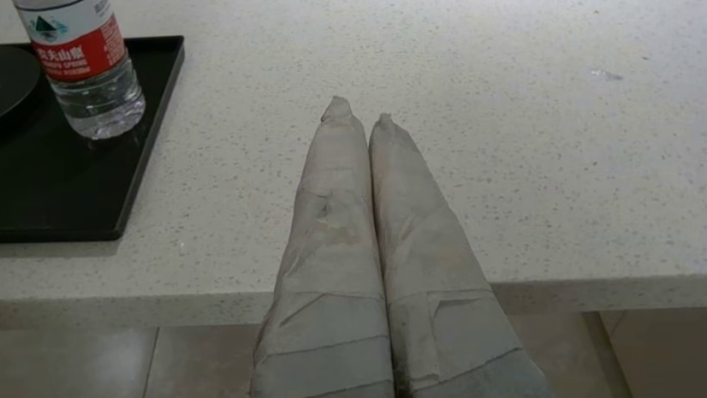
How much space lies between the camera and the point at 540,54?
50.5 cm

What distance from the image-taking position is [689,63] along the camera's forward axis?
19.23 inches

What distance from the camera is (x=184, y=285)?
1.131 feet

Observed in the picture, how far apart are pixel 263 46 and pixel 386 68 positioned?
126 millimetres

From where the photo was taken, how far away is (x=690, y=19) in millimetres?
537

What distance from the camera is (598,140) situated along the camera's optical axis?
1.398 feet

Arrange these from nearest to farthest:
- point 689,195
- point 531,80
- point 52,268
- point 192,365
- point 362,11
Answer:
point 52,268 → point 689,195 → point 531,80 → point 362,11 → point 192,365

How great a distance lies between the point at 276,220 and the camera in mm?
379

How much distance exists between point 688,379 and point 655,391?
0.371ft

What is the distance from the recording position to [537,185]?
0.396m

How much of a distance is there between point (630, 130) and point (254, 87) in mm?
310

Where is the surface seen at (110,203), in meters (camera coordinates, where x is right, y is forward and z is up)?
(-0.178, 0.389, -0.003)

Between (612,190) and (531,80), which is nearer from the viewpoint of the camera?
(612,190)

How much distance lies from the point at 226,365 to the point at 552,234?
37.61 inches

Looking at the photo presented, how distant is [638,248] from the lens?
0.359 m

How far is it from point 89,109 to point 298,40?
0.212 meters

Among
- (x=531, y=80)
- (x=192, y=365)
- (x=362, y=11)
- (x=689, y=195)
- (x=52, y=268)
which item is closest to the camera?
(x=52, y=268)

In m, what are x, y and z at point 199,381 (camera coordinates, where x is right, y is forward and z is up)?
(-0.326, 1.145, -0.384)

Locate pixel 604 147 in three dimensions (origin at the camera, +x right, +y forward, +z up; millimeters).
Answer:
(187, 420, 39)

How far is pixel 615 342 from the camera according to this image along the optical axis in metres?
1.173

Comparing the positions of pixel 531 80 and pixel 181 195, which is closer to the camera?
pixel 181 195

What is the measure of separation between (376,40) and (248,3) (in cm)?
16.1
